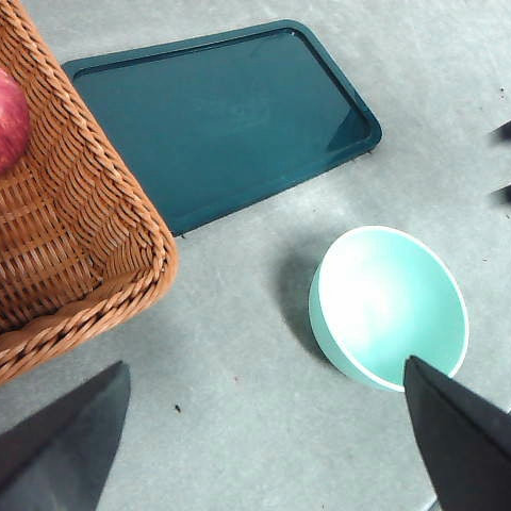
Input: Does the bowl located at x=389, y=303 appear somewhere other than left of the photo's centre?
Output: yes
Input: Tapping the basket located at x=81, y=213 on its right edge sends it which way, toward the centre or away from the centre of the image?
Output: away from the centre
